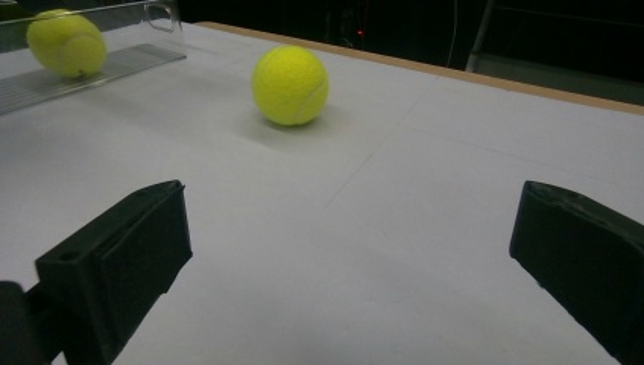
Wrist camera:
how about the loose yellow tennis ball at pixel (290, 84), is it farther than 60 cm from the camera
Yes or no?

no

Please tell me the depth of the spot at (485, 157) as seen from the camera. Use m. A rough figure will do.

0.27 m

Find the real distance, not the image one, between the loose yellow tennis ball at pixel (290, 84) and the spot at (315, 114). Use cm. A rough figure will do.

4 cm

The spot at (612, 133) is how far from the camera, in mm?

306 mm

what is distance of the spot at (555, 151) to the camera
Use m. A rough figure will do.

0.28 m

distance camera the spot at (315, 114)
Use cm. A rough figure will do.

28 cm

